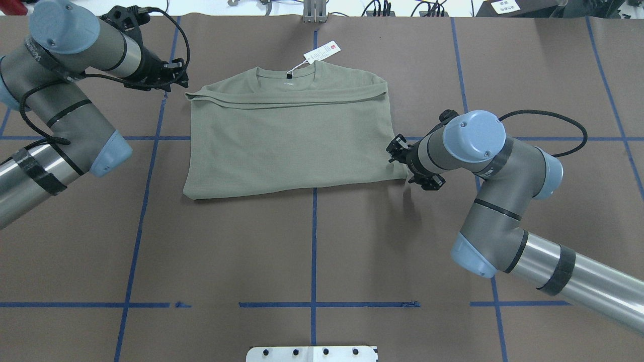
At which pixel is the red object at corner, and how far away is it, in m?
(10, 7), 1.110 m
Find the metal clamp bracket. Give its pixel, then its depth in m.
(268, 3), 1.192 m
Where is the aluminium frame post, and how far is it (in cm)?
(314, 11), 99.1 cm
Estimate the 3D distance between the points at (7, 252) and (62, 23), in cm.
60.0
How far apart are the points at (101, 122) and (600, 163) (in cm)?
110.8
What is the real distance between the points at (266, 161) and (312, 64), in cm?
31.6
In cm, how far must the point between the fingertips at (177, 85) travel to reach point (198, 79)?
15.3
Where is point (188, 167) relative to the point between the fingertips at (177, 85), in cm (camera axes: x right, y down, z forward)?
1.0, 18.7, 4.3
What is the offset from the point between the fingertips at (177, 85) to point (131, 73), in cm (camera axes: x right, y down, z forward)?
-0.3, 2.9, -19.2
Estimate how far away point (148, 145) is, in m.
0.89
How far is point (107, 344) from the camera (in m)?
0.72
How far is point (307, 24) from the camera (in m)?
1.02
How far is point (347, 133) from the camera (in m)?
0.90
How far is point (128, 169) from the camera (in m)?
0.86
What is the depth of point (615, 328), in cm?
75.6
